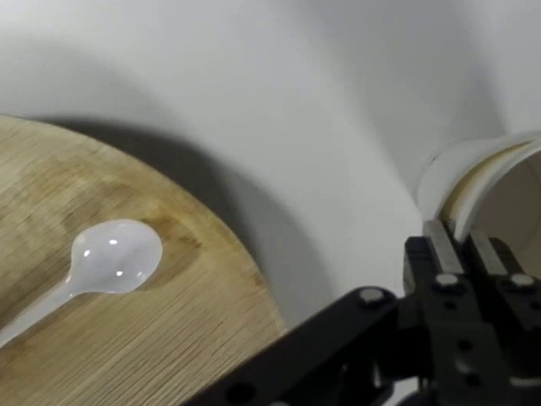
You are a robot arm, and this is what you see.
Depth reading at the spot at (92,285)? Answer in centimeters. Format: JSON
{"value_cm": 28.2}
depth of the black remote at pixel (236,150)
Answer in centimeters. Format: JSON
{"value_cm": null}
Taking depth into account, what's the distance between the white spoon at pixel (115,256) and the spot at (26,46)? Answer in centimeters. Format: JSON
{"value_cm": 10.6}
